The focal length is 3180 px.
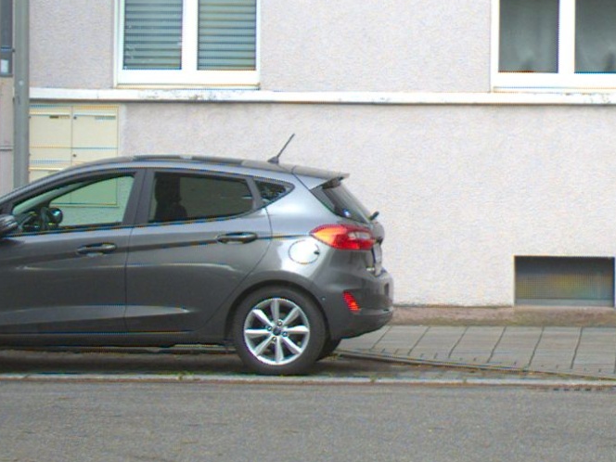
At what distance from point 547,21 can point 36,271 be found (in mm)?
5754

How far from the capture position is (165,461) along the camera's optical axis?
588 inches

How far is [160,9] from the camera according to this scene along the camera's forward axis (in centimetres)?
2572

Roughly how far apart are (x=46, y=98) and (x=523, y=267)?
13.2 feet

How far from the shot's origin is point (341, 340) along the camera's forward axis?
69.7 feet

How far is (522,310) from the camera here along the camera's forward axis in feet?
82.3

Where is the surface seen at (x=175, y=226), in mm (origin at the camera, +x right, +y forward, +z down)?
(-888, 21332, -27)

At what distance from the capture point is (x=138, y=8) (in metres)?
25.5

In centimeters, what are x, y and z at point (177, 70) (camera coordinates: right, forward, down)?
(-105, 2557, -128)

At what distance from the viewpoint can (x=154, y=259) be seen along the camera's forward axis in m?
21.3

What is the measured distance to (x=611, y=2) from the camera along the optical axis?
25293 mm

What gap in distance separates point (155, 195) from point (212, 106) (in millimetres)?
4035

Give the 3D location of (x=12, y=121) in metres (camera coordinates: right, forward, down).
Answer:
(-2.36, 25.48, -0.87)

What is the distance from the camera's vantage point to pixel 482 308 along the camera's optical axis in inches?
989

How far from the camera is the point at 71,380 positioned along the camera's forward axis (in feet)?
67.7
